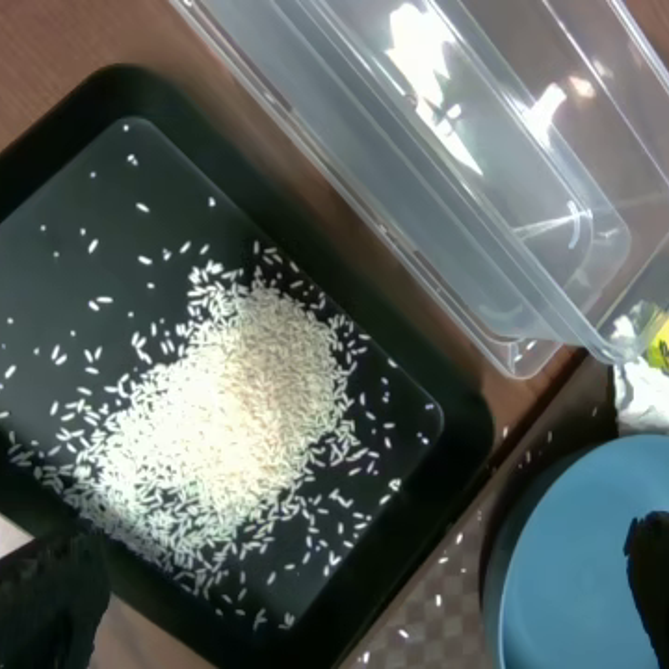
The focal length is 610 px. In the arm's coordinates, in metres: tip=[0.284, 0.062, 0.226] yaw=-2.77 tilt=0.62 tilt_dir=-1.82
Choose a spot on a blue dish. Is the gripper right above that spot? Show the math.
Blue dish: pixel (558, 604)
Spot straight below the gripper: (187, 414)
Error right in the image ≈ 0.235 m
Error up in the image ≈ -0.130 m
Image right, in the arm's axes = (cos(yaw), sin(yaw)) = (cos(-2.77), sin(-2.77)) = (-0.932, -0.363)
Image up, in the arm's axes = (-sin(yaw), cos(yaw)) = (0.363, -0.932)
Move = error right * image right + error up * image up = 0.235 * (-0.932, -0.363) + (-0.130) * (0.363, -0.932) = (-0.266, 0.036) m
Target = tip + move = (0.284, 0.062) + (-0.266, 0.036) = (0.018, 0.098) m
Length of the move = sqrt((-0.266)^2 + 0.036^2) = 0.268 m
Lined up (within 0.02 m)? 0.268 >= 0.02, so no
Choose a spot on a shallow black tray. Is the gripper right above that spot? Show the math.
Shallow black tray: pixel (121, 93)
Spot straight below the gripper: (187, 414)
Error right in the image ≈ -0.036 m
Error up in the image ≈ 0.158 m
Image right, in the arm's axes = (cos(yaw), sin(yaw)) = (cos(-2.77), sin(-2.77)) = (-0.932, -0.363)
Image up, in the arm's axes = (-sin(yaw), cos(yaw)) = (0.363, -0.932)
Move = error right * image right + error up * image up = -0.036 * (-0.932, -0.363) + 0.158 * (0.363, -0.932) = (0.091, -0.134) m
Target = tip + move = (0.284, 0.062) + (0.091, -0.134) = (0.375, -0.072) m
Length of the move = sqrt(0.091^2 + (-0.134)^2) = 0.162 m
Lined up (within 0.02 m)? 0.162 >= 0.02, so no
